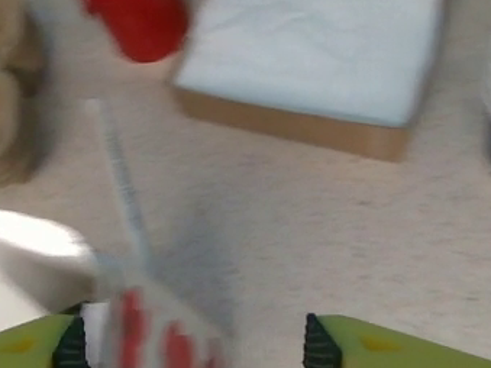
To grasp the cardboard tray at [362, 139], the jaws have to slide right.
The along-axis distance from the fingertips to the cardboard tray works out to thirty-four centimetres.
